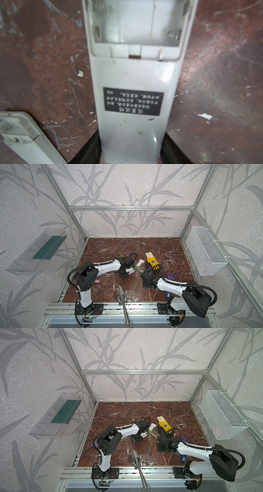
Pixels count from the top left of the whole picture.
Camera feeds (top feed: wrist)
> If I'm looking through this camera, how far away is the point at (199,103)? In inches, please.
2.9 in
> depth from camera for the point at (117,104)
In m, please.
0.062 m
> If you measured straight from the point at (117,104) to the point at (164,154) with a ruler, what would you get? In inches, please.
2.4 in
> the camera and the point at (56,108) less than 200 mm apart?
yes
